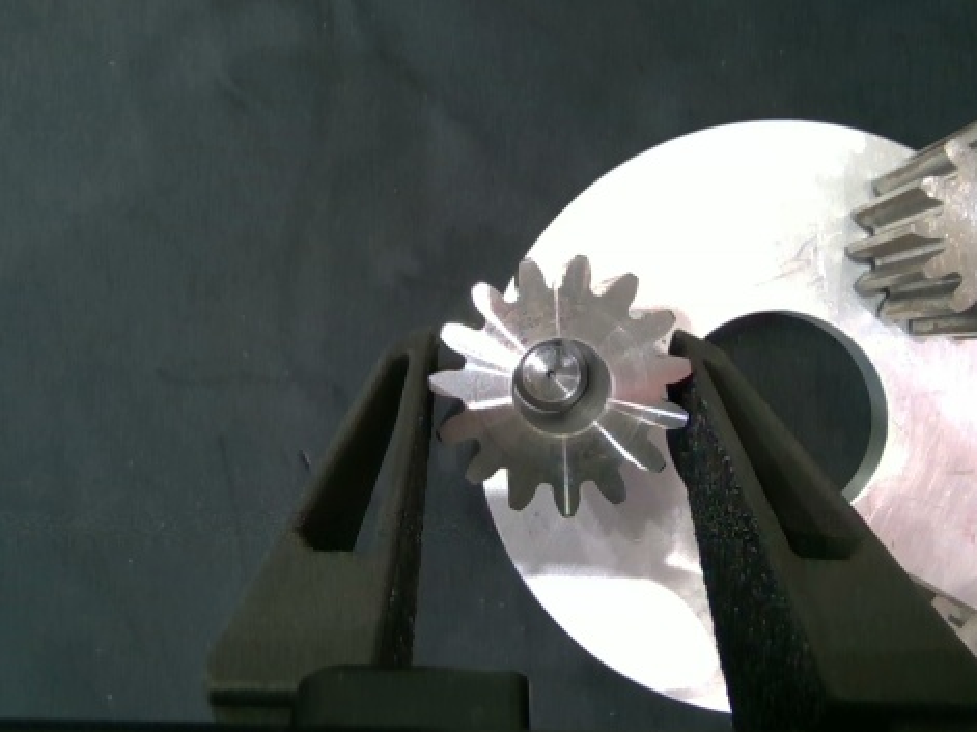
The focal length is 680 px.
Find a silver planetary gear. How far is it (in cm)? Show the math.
Location: (565, 374)
Opposite edges: (527, 261), (587, 481)
Size in the image = √((587 - 527)² + (481 - 261)²) = 228 px
True size ≈ 3.7 cm
Distance from the camera = focal length × true size / size in the image = 680 × 3.7 / 228 = 11.0 cm
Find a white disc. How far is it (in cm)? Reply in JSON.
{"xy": [716, 216], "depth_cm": 15.5}
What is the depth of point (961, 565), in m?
0.15
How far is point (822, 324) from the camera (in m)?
0.16
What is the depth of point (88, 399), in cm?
16.9
